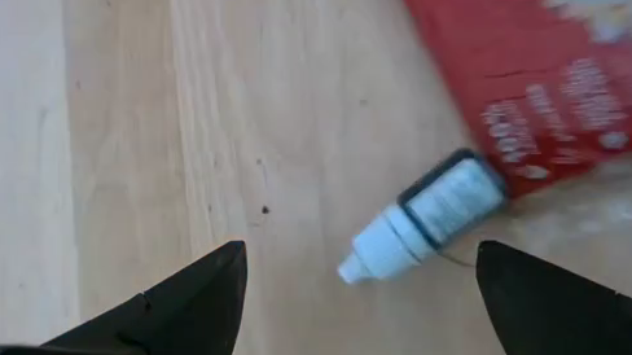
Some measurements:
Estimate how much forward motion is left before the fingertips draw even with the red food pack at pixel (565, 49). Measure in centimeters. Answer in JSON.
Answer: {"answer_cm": 1.2}
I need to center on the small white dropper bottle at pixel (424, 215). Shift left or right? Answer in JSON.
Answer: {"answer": "right"}
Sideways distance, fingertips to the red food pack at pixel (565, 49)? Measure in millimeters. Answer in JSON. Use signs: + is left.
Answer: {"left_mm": -50}
